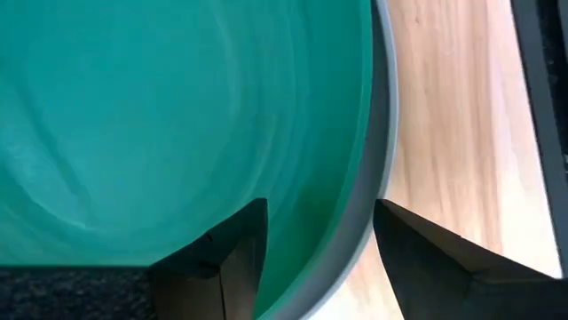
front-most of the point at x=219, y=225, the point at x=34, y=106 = the point at x=219, y=225
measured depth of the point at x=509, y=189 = 116 mm
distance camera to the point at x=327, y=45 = 112 mm
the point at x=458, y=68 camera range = 110 mm
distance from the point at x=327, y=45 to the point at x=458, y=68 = 51 mm
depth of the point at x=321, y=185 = 125 mm
